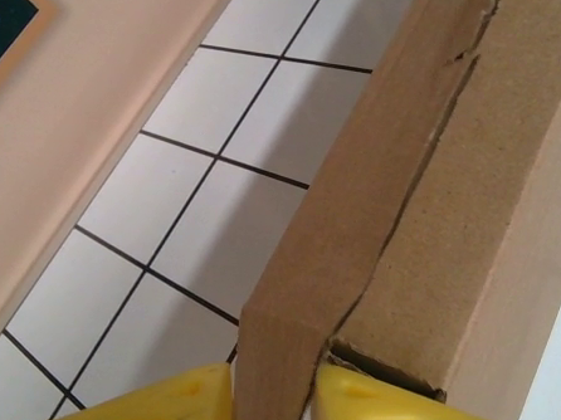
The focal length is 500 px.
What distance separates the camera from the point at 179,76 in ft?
1.483

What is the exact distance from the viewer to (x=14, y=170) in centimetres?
39.9

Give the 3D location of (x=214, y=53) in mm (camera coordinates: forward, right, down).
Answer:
(446, -60, -141)

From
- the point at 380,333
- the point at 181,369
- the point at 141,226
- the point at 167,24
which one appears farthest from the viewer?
the point at 167,24

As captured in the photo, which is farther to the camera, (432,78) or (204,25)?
(204,25)

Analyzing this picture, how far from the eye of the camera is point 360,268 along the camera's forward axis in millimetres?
105

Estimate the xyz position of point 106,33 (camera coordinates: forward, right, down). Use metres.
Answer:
(0.427, -0.152, -0.154)

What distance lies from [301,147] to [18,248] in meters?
0.261

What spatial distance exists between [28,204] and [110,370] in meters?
0.173

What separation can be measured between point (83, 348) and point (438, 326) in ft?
1.030

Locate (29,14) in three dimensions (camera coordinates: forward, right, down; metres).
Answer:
(0.375, -0.194, -0.151)

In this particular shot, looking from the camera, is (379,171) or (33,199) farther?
(33,199)

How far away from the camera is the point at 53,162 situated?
0.422 metres

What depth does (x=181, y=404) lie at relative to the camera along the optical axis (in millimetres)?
75

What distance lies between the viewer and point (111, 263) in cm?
37.6

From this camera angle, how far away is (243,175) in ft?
1.192

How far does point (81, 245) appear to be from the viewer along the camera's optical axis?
1.308ft

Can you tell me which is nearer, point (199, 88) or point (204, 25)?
point (199, 88)

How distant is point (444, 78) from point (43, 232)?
39.6 centimetres

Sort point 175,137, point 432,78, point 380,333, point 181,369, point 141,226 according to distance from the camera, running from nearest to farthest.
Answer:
point 380,333
point 432,78
point 181,369
point 141,226
point 175,137

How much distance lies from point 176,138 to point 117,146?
0.216 ft

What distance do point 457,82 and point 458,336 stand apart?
61 millimetres

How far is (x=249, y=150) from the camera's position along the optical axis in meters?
0.373
